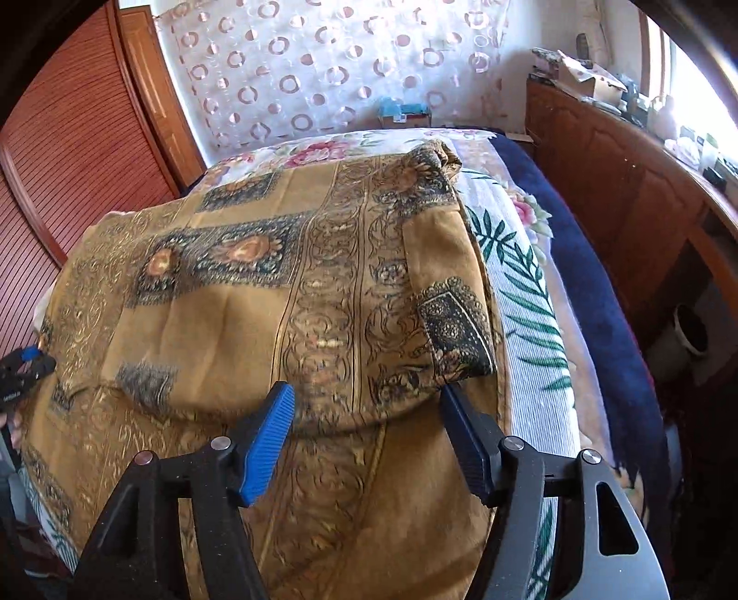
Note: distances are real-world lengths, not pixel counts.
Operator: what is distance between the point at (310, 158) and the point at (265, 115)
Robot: 40.7 inches
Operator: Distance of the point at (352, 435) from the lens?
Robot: 4.7 inches
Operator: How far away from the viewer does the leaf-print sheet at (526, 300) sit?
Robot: 5.9 inches
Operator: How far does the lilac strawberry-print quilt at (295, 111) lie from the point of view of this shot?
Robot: not found
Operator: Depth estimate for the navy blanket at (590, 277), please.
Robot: 17.9 inches
